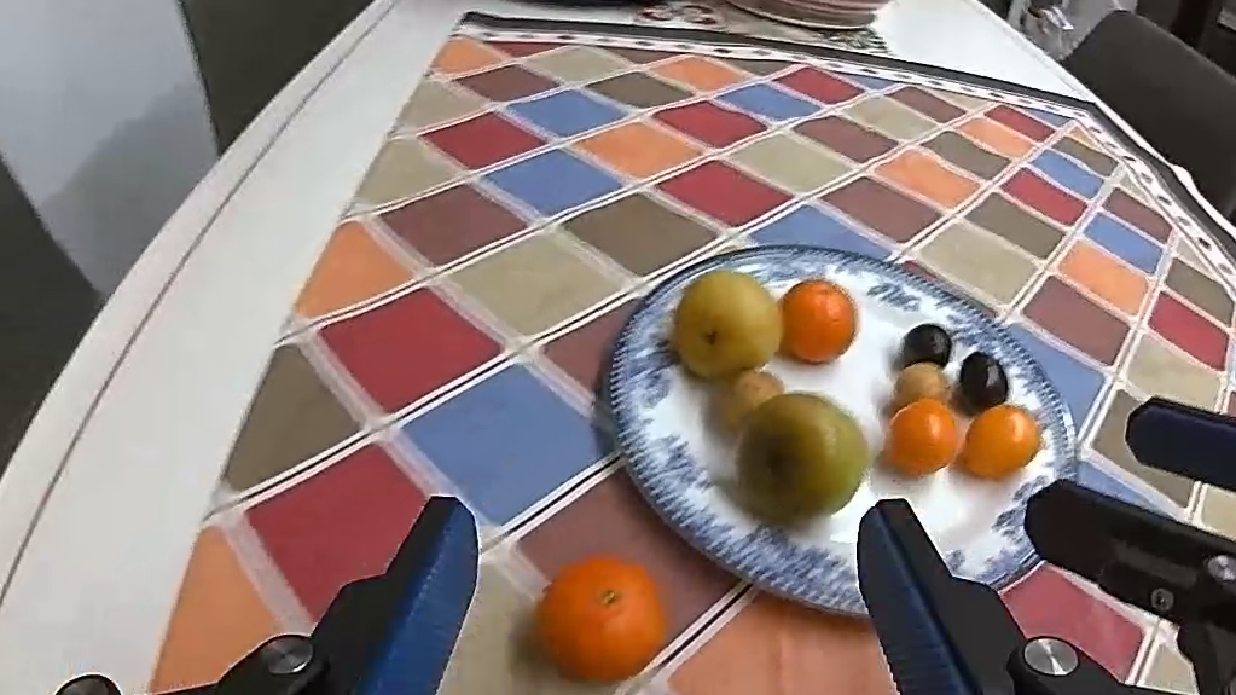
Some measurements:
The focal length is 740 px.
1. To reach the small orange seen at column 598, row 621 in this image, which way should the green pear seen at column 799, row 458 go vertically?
down
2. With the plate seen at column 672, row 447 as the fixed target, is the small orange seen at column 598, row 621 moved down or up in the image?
up
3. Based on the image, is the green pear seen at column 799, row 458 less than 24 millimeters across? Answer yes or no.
no
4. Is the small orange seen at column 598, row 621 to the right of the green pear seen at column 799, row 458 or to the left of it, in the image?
left
